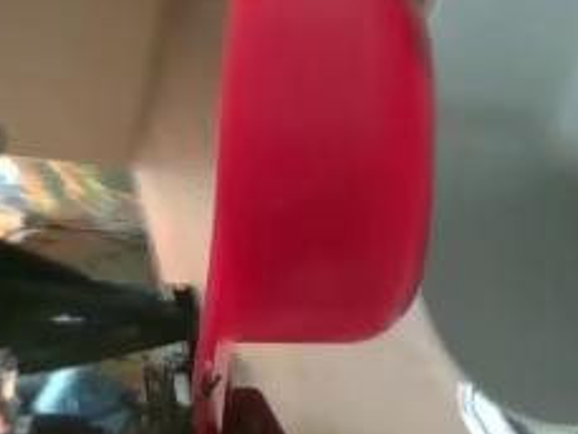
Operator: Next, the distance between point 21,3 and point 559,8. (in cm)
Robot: 82 cm
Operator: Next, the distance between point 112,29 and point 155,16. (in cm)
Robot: 5 cm
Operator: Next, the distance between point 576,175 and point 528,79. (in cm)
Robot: 3 cm
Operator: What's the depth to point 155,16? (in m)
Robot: 0.98 m
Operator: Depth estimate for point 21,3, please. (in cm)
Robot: 92 cm
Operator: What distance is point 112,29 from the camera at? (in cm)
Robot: 97 cm
